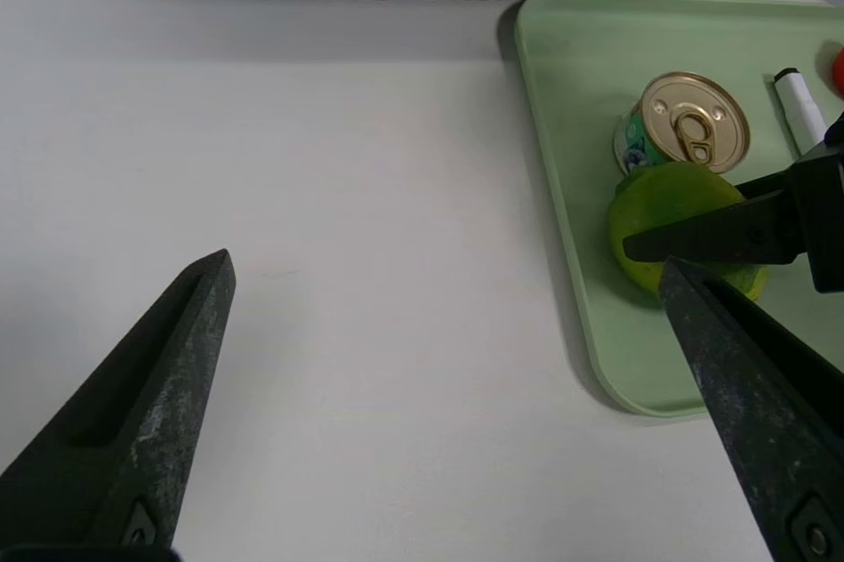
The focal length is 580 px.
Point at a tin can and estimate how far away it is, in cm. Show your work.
Pixel: (683, 124)
Edge pixels: (619, 123), (747, 121)
Size in pixels = sqrt((747 - 619)^2 + (123 - 121)^2) = 128 px
Actual size: about 7.2 cm
Distance from the camera = focal length * actual size / size in pixels = 580 * 7.2 / 128 = 32.6 cm
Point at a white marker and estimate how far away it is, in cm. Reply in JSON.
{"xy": [802, 111], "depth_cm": 36.4}
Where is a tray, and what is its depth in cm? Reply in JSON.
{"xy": [600, 40], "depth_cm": 37.1}
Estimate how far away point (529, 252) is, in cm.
31.1
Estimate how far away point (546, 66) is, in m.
0.354
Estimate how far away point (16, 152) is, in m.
0.278
